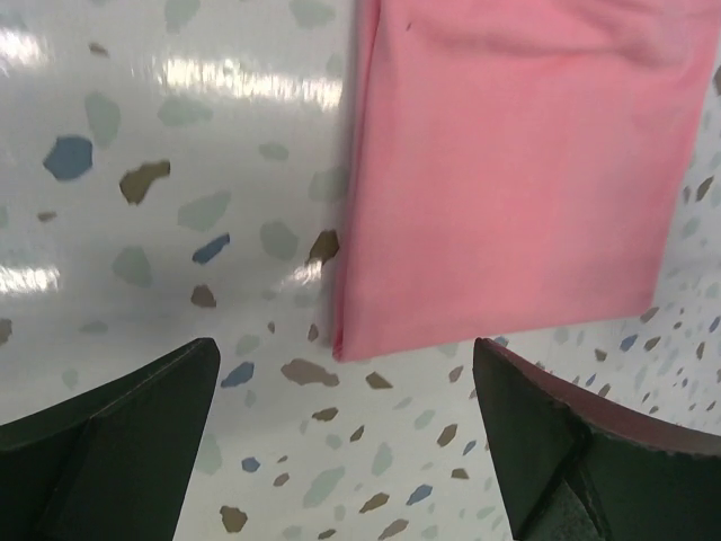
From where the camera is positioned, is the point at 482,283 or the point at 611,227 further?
the point at 611,227

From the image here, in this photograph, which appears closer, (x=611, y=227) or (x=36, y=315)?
(x=36, y=315)

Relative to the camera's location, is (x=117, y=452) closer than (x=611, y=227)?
Yes

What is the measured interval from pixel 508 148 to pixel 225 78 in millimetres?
137

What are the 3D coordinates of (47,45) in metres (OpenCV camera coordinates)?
(-0.095, -0.068, 0.130)

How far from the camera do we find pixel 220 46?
0.149 metres

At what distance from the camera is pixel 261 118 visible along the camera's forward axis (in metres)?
0.163

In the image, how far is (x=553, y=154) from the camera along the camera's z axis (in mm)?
233

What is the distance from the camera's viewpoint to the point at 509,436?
0.367 feet

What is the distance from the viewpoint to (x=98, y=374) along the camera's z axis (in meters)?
0.164

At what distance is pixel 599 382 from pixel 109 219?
1.076 ft

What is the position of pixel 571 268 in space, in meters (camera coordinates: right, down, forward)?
(0.125, -0.003, 0.267)

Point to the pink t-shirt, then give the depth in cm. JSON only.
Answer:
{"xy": [518, 169], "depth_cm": 22.5}

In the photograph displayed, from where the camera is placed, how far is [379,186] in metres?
0.191

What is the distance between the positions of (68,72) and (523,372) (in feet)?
0.519

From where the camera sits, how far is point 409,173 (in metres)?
0.197

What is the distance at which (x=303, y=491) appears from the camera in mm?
227

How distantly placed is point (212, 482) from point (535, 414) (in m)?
0.165
